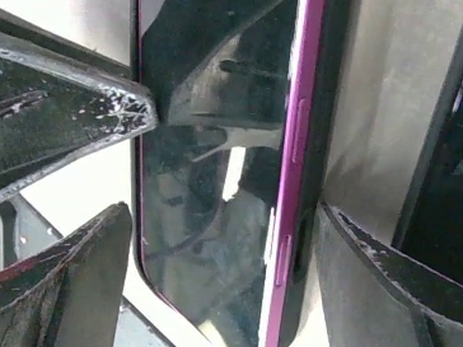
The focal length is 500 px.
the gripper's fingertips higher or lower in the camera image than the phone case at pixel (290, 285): Higher.
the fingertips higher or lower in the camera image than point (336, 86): Lower.
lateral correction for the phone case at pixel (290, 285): Right 2.1 cm.
